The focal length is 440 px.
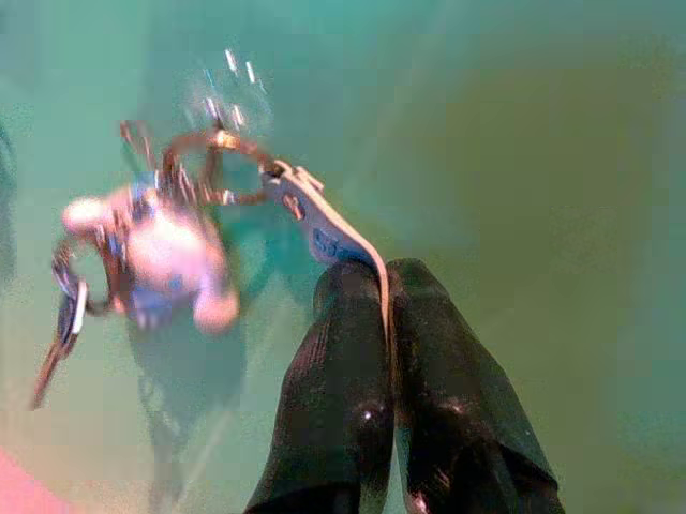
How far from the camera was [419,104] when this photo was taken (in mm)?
89

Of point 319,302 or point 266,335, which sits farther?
point 266,335

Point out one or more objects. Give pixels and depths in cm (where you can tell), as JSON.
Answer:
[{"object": "clear hook", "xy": [232, 92]}, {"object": "flat metal key", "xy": [323, 227], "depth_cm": 10.0}, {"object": "white fob", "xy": [160, 252], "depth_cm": 11.1}]

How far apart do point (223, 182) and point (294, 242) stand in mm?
23

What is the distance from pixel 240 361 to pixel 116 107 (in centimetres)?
7.6

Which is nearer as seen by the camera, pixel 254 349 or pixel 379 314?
pixel 379 314

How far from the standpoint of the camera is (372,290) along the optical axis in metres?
0.078

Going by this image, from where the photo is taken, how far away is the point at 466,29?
0.082 m

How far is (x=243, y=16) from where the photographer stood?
9.6cm

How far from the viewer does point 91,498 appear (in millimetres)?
195

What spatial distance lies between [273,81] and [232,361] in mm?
80

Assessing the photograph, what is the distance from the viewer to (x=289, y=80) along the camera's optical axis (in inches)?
3.79

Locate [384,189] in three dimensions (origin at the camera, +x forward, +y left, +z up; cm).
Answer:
(9.7, -0.9, 1.4)

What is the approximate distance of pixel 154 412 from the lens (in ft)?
0.507

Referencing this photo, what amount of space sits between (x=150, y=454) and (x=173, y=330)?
0.076m

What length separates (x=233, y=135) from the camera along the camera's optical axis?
0.338 feet

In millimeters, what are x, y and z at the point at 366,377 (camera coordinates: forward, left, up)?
(62, -3, -18)
